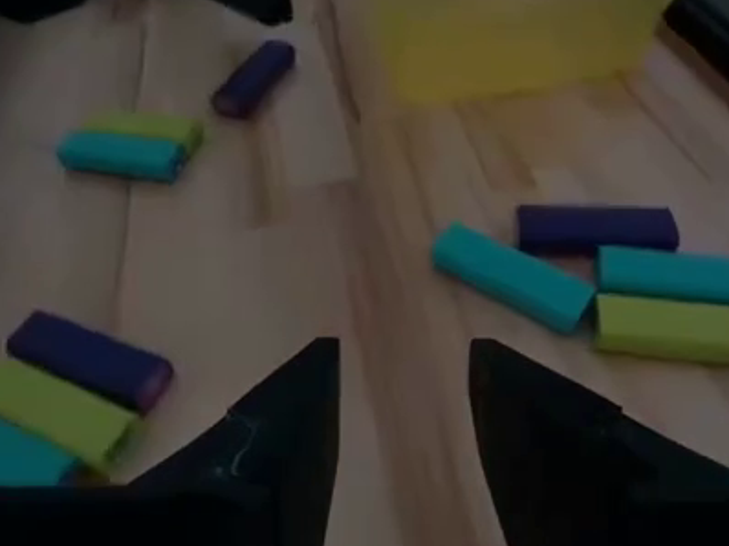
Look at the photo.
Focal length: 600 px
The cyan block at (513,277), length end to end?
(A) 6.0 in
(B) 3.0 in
B
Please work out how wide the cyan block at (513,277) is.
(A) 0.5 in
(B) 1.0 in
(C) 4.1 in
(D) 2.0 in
B
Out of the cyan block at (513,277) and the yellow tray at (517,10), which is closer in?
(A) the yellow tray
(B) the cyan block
B
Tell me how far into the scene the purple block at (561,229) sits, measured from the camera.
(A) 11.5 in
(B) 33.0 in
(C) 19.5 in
A
